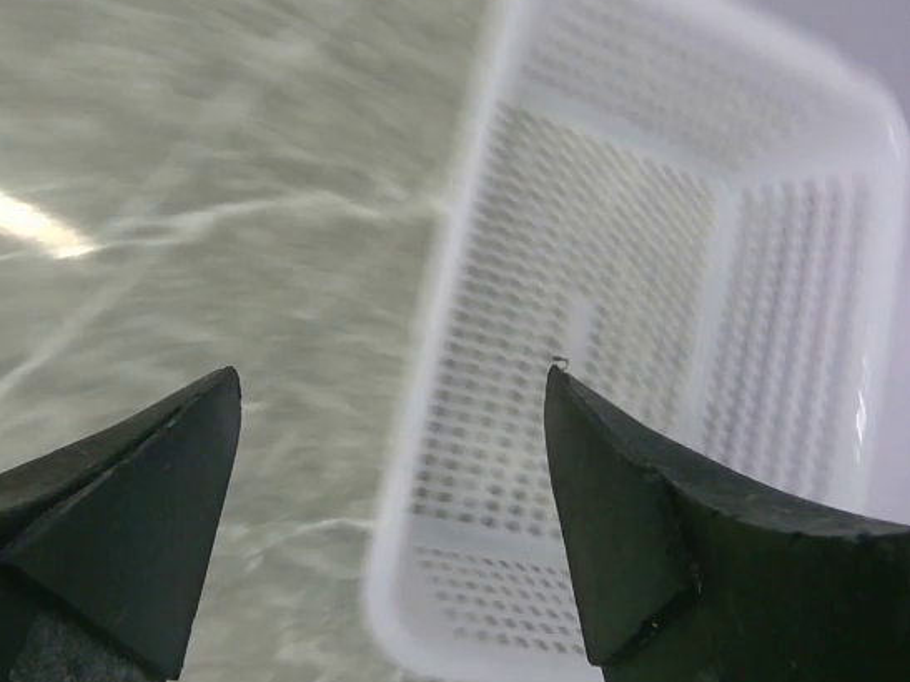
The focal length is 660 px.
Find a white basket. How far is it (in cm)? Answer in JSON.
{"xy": [677, 208], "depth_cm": 44.2}
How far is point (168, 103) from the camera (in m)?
0.349
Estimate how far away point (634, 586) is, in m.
0.088
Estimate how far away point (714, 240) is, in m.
0.449
